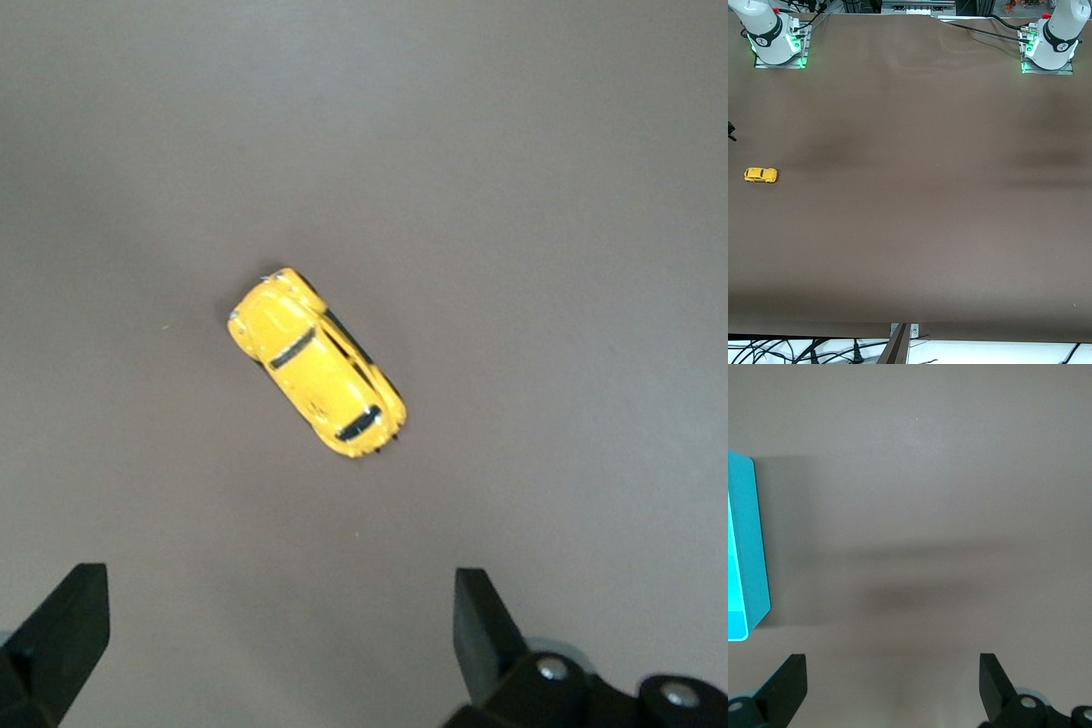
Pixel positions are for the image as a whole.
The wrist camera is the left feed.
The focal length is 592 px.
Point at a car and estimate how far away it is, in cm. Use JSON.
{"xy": [316, 368], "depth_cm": 28.2}
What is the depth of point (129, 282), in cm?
31.9
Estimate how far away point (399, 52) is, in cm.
28.8
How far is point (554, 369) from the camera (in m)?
0.307
